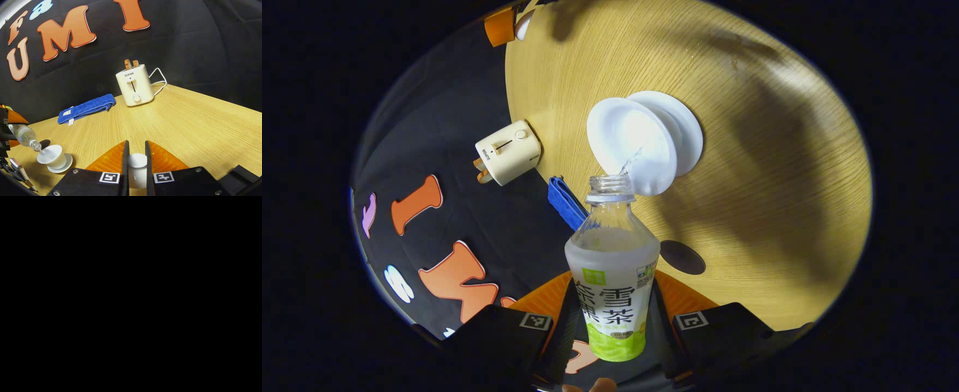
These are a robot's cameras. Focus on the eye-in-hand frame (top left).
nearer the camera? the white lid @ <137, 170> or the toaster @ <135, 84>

the white lid

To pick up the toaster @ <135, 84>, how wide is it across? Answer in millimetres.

123mm

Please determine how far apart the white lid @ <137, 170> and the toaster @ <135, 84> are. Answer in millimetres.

378mm

